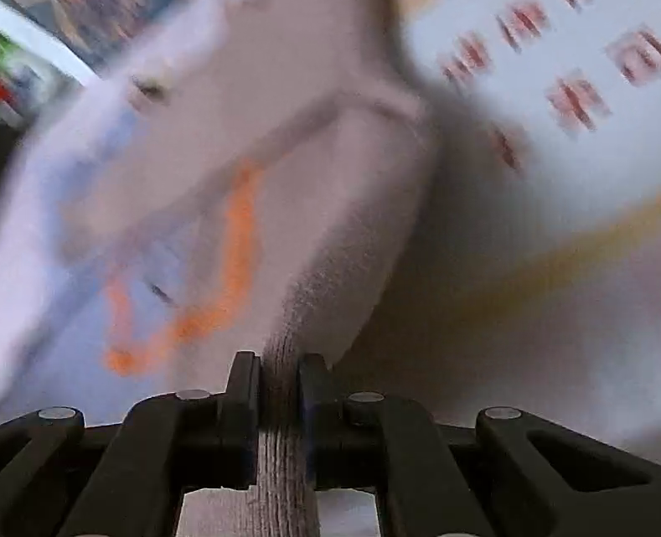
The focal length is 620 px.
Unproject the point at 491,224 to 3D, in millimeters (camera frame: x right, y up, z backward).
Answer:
(67, 18, -253)

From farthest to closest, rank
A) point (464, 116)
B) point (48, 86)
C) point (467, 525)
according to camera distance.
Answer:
point (48, 86) → point (464, 116) → point (467, 525)

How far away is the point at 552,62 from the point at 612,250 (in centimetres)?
10.0

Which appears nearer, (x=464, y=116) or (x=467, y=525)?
(x=467, y=525)

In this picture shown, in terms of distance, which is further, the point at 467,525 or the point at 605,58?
the point at 605,58

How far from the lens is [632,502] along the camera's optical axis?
0.06 meters

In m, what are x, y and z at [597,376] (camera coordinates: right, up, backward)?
(0.092, -0.038, -0.199)

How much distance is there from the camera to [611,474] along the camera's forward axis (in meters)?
0.07

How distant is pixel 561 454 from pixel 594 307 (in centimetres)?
14.3

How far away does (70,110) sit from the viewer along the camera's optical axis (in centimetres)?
71.2

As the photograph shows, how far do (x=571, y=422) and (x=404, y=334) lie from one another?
0.09 m

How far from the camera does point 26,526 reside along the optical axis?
6.3 cm

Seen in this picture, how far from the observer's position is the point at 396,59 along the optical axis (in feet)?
1.10

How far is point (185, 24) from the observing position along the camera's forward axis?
571 mm

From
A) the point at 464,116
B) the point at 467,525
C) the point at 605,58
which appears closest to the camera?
the point at 467,525

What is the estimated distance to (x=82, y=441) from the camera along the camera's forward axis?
0.09 metres

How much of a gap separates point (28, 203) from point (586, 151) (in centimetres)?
63.2

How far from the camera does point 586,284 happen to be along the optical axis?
0.705 ft

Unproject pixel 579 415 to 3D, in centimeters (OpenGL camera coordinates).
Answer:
(8.5, -5.1, -19.8)

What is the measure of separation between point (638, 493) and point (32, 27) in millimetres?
773

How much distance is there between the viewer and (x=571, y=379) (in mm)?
205

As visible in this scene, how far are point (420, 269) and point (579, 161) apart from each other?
0.08 meters
